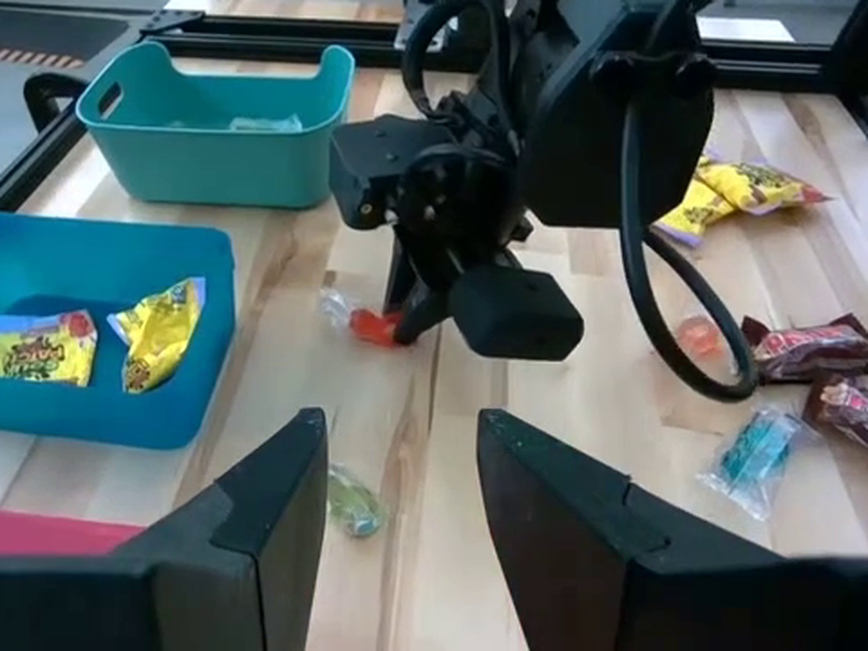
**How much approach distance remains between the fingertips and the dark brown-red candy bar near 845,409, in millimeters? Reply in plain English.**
Ignoring sideways offset, the dark brown-red candy bar near 845,409 is ahead of the fingertips along the tool axis by 189 millimeters.

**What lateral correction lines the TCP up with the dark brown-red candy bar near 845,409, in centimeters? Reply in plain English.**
Relative to the jaws, the side-to-side position of the dark brown-red candy bar near 845,409 is 26.1 centimeters to the right.

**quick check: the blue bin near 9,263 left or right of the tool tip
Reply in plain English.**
In the photo, the blue bin near 9,263 is found to the left of the gripper.

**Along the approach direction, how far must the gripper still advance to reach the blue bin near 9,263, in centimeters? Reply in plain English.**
The forward distance from the fingertips along the approach axis to the blue bin near 9,263 is 28.9 centimeters.

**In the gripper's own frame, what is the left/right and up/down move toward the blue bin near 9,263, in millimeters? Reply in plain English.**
The alignment correction needed for the blue bin near 9,263 in the end effector's frame is 242 millimeters to the left and 36 millimeters down.

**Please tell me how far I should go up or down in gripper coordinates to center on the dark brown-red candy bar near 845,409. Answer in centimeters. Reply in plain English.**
In the gripper's frame, the vertical correction needed to align with the dark brown-red candy bar near 845,409 is 9.4 centimeters down.

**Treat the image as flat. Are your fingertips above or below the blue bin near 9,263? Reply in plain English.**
The fingertips appear below the blue bin near 9,263 in the image.

